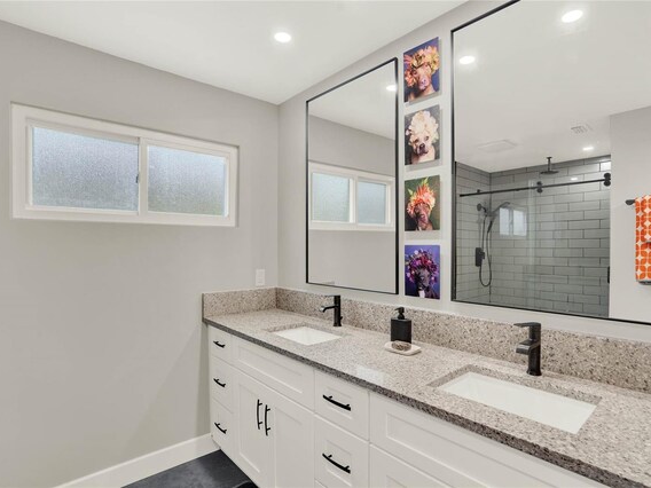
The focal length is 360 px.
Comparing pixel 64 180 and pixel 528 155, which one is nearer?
pixel 528 155

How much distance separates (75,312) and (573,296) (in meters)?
2.44

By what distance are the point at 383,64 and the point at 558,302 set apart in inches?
60.3

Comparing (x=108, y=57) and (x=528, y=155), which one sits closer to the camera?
(x=528, y=155)

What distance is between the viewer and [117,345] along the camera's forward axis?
2191 mm

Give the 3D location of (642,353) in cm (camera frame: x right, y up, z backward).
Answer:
(105, -36, -116)

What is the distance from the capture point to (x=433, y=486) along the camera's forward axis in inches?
43.4

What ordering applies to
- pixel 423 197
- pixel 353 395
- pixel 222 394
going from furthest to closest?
pixel 222 394 → pixel 423 197 → pixel 353 395

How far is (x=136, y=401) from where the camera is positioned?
225cm

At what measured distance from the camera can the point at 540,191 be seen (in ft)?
4.70

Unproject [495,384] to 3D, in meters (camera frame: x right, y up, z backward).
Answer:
(0.66, -0.54, -1.37)

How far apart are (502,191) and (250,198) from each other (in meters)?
1.79

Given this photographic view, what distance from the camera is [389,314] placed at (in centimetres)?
199

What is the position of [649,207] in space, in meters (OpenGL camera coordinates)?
(1.08, 0.12, -1.16)

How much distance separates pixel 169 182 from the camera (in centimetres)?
246

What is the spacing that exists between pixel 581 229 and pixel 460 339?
2.25 ft

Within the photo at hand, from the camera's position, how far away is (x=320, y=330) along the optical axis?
2232 millimetres

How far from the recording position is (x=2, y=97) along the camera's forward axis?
188 cm

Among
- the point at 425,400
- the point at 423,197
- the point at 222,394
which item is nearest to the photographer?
the point at 425,400

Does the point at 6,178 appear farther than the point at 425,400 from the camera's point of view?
Yes

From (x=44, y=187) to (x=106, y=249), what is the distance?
0.44 m

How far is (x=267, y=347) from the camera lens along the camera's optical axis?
184 centimetres

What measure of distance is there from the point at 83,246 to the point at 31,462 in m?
1.14
